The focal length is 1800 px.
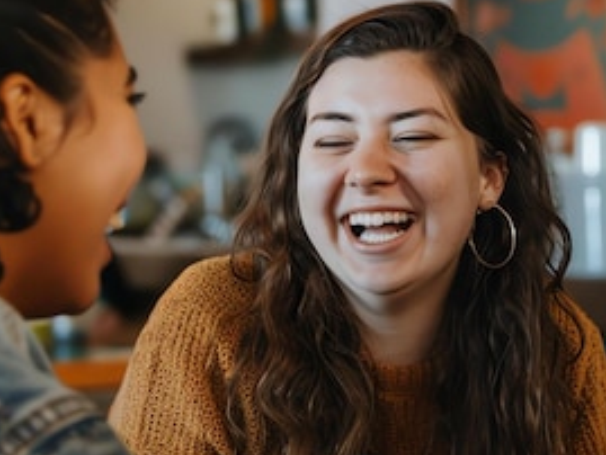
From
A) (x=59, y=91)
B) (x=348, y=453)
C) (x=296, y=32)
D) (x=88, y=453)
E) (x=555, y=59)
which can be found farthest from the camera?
(x=296, y=32)

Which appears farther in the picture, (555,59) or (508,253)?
(555,59)

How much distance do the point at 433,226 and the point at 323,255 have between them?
14cm

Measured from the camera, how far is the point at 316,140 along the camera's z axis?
7.20ft

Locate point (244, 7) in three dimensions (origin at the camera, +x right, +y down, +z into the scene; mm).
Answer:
(-217, -817, 6723)

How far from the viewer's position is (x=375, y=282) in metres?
2.14

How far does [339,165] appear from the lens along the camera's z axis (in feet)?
7.09

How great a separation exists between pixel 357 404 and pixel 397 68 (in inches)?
16.3

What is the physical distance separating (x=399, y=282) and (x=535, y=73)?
2883 millimetres

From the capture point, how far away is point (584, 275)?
14.3 feet

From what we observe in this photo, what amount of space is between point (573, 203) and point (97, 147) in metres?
3.19

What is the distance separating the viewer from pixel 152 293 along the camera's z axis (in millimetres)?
6275

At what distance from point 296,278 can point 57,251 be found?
0.85m

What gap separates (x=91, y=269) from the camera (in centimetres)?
145

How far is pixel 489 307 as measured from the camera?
225 cm

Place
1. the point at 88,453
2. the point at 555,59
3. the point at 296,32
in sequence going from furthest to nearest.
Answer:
the point at 296,32 → the point at 555,59 → the point at 88,453

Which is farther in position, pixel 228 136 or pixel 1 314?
pixel 228 136

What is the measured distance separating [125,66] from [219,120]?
17.8ft

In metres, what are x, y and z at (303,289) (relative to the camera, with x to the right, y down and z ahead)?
(0.00, 0.08, 2.24)

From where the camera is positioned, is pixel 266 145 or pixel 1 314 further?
pixel 266 145

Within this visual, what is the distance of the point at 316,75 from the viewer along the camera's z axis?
2238mm

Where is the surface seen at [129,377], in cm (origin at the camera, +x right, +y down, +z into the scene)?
(-21, 18, 219)

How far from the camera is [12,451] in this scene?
43.9 inches
